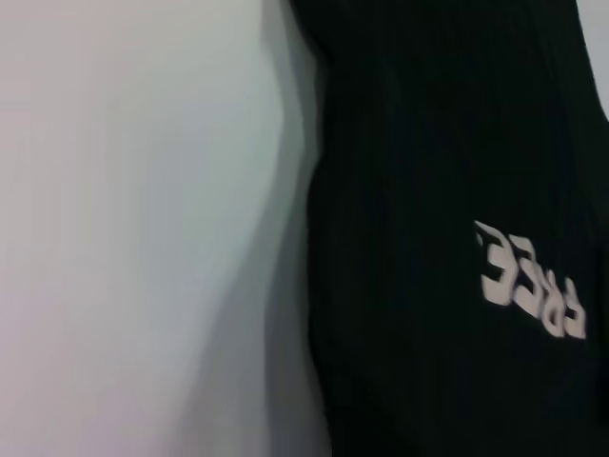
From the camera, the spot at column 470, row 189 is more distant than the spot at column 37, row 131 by 18.7 centimetres.
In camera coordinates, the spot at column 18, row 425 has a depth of 14.8 centimetres.
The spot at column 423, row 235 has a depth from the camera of 29.3 centimetres.
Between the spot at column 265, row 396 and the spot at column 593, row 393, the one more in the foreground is the spot at column 265, row 396.
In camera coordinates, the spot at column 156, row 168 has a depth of 20.4 centimetres.
